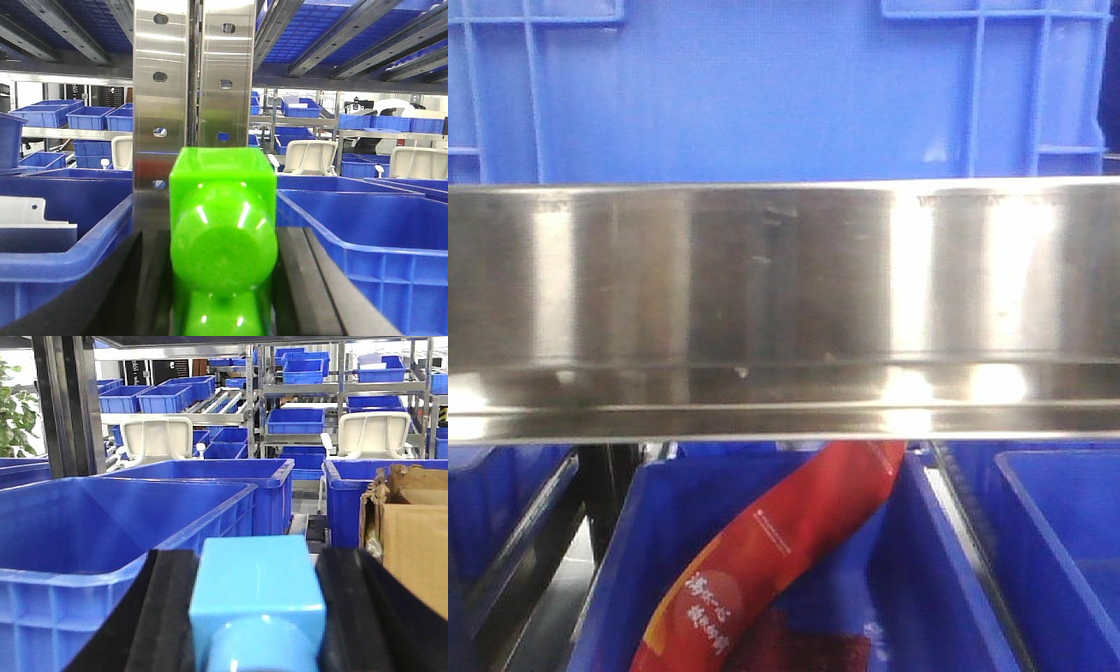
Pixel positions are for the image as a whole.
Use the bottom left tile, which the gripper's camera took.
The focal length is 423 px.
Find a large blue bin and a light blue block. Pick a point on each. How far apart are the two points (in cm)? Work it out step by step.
Large blue bin: pixel (93, 556), depth ≈ 69.3 cm
Light blue block: pixel (255, 585), depth ≈ 9.4 cm
Offset in the image plane ≈ 28.8 cm
Depth offset = 69.3 − 9.4 = 59.9 cm
Straight-line distance = √(offset in the image plane² + depth offset²) = √(28.8² + 59.9²) = 66.5 cm
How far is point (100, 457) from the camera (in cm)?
91.3
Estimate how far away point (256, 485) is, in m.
0.608
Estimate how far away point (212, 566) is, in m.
0.101
